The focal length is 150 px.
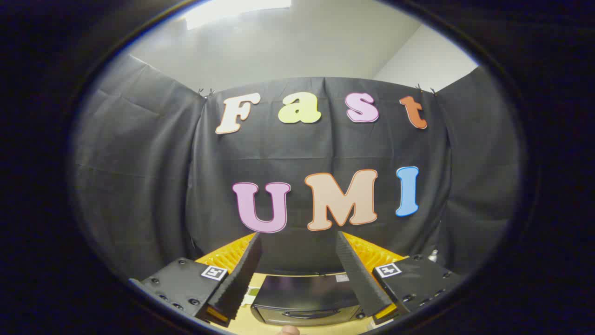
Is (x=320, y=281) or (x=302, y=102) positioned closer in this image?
(x=320, y=281)

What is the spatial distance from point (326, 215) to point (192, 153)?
85.6 centimetres

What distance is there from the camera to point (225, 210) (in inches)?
27.18

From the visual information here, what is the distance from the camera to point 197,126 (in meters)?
0.766

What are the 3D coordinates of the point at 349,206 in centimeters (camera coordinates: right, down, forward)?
(22.9, 17.8, 67.1)

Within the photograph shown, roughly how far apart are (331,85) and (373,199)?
781 millimetres

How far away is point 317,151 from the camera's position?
71.0 cm

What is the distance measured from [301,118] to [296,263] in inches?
33.65

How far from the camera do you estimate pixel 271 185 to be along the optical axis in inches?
27.22

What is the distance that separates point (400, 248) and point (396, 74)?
6.015ft

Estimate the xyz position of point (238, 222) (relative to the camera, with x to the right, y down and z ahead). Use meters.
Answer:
(-0.313, 0.281, 0.680)

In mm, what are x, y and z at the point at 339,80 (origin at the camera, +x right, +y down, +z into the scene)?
(242, -677, 770)

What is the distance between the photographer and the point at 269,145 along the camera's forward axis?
72.8cm

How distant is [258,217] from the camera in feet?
2.235

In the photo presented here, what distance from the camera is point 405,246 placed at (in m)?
0.636

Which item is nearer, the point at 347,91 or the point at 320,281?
the point at 320,281

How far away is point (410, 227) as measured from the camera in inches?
25.55

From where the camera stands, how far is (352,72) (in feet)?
4.636

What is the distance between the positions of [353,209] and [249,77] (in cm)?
176.7

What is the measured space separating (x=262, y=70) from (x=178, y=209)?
174.1cm
